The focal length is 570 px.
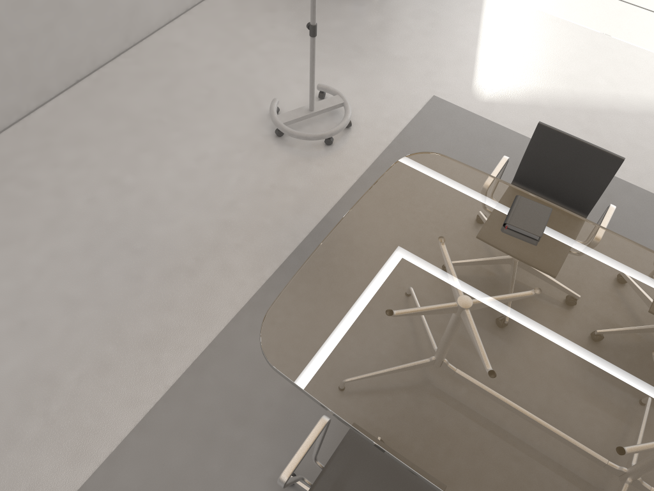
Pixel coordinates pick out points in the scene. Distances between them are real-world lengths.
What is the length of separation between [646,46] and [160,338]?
13.9ft

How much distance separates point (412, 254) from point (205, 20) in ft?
10.2

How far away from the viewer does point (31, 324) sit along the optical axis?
288cm

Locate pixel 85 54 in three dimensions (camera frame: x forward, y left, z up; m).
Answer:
(3.94, 1.68, 1.33)

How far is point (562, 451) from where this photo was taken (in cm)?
188

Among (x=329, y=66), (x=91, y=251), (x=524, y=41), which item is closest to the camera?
(x=91, y=251)

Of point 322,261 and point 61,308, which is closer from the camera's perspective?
point 322,261

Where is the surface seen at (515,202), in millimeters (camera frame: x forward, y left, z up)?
(2473, -824, 185)

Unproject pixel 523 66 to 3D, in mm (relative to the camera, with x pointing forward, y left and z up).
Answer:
(4282, -1485, 1354)

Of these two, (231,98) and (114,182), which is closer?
(114,182)

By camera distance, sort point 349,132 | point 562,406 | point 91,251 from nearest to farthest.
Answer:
1. point 562,406
2. point 91,251
3. point 349,132

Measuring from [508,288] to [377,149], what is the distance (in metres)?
1.70

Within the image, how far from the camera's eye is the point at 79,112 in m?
3.81

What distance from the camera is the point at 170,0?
14.3ft

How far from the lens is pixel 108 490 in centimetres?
243

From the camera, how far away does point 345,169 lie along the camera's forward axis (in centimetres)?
359

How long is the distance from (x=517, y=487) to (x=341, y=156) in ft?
7.68

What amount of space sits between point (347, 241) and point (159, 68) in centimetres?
252

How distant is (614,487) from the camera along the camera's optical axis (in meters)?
1.82

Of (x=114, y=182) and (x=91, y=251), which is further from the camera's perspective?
(x=114, y=182)

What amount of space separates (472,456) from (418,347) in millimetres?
412

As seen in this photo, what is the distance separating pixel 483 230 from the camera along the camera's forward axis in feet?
7.93

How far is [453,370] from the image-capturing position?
6.68 feet
